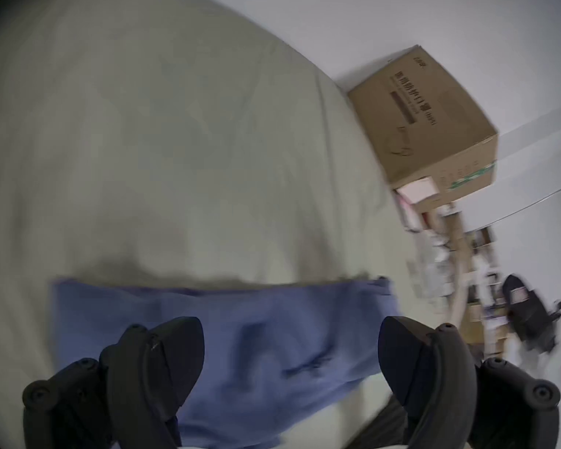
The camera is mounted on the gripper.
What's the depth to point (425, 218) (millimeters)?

~1024 mm

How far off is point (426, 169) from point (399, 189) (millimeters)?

~141 mm

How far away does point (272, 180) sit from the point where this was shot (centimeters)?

~28.3 cm

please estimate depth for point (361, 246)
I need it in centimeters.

~37.9 cm

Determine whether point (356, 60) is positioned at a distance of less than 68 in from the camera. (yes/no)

yes

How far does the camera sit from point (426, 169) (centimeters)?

~61.6 cm

